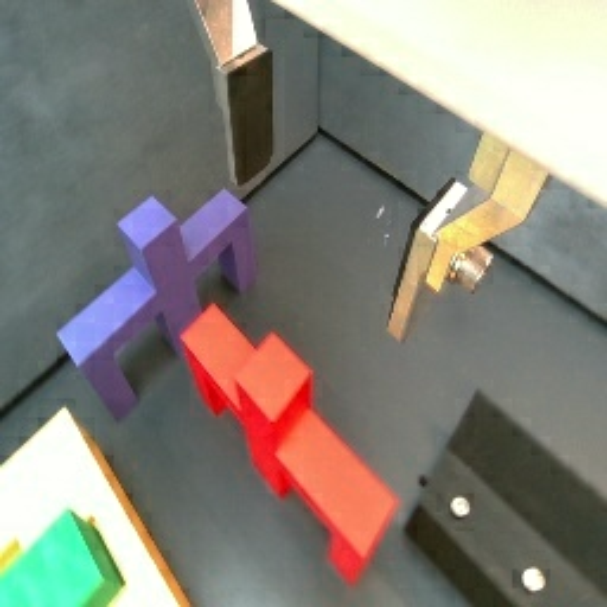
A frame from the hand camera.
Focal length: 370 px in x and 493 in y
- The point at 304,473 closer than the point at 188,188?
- Yes.
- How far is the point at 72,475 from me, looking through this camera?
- About 22.3 centimetres.
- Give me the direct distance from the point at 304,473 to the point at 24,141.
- About 30.0 centimetres.
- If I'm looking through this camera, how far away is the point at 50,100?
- About 31.2 centimetres.
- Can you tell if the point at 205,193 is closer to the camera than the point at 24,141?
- No.
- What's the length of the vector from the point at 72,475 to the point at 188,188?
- About 22.8 centimetres.
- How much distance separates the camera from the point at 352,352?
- About 32.6 centimetres.
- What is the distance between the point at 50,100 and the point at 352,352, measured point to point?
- About 30.3 centimetres.
